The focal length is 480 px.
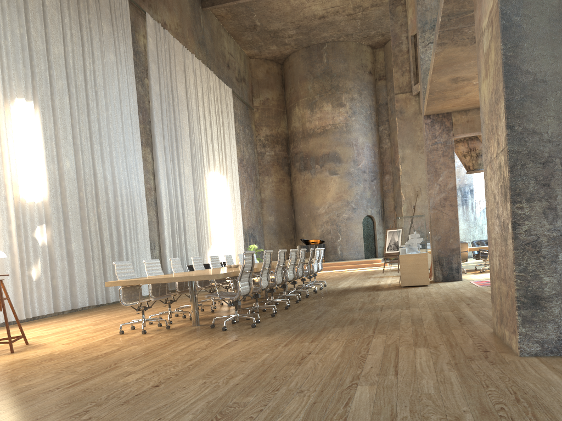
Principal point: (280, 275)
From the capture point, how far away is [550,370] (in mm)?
3325

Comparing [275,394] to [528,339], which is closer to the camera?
[275,394]

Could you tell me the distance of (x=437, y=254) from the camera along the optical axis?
11.2 meters

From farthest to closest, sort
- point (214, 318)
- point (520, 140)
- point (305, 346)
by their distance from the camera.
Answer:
point (214, 318) > point (305, 346) > point (520, 140)

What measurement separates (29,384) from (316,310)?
14.8 feet

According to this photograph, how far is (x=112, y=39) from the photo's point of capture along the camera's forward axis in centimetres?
1287

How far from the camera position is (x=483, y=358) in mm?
3802

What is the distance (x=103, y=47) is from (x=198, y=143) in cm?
601

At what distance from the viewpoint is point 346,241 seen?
82.4 feet

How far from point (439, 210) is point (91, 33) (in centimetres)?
954

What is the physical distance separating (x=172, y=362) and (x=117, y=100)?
1058 cm

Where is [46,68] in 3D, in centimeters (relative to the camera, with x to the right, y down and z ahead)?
(-501, -444, 1033)

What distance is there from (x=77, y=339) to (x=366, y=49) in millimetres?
23868

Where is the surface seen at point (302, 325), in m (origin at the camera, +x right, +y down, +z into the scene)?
(0.28, 0.65, 6.22)

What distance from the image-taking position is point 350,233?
2508cm

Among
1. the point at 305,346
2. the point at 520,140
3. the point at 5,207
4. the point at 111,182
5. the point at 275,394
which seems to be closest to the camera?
the point at 275,394

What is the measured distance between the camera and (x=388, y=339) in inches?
191

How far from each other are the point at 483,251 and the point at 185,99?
1129 centimetres

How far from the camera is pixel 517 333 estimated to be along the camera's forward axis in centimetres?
377

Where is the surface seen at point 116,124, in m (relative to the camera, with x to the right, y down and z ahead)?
(-4.37, -4.02, 12.79)

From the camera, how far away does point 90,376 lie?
168 inches

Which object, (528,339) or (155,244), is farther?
(155,244)

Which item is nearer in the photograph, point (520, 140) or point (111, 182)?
point (520, 140)
